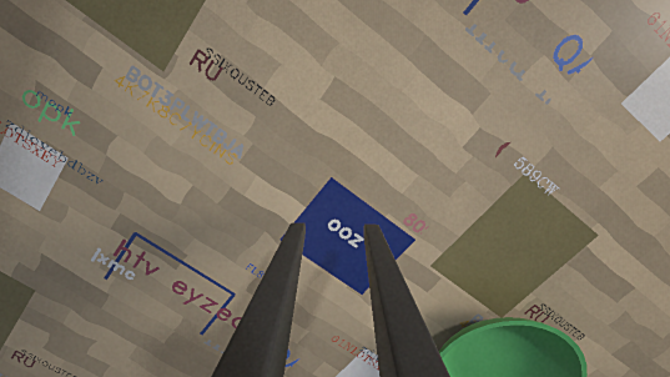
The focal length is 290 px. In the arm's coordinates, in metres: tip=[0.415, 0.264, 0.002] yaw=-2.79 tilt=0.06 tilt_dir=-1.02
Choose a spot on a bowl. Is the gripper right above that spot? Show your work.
Bowl: pixel (514, 374)
Where the gripper would land: (335, 200)
Error right in the image ≈ 0.119 m
Error up in the image ≈ -0.118 m
Image right, in the arm's axes = (cos(yaw), sin(yaw)) = (cos(-2.79), sin(-2.79)) = (-0.939, -0.344)
Image up, in the arm's axes = (-sin(yaw), cos(yaw)) = (0.344, -0.939)
Move = error right · image right + error up · image up = 0.119 · (-0.939, -0.344) + (-0.118) · (0.344, -0.939) = (-0.152, 0.070) m
Target = tip + move = (0.415, 0.264) + (-0.152, 0.070) = (0.263, 0.334) m
Length of the move = √((-0.152)² + 0.070²) = 0.167 m
Lined up (within 0.02 m)? 0.167 ≥ 0.02, so no
